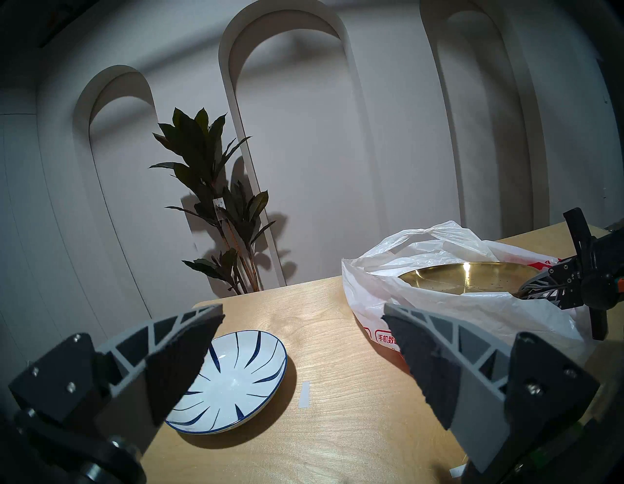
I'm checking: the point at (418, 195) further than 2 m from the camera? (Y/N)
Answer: N
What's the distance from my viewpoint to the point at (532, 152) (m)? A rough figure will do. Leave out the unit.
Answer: 1.5
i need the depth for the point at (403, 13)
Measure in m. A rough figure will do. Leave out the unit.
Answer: 1.2
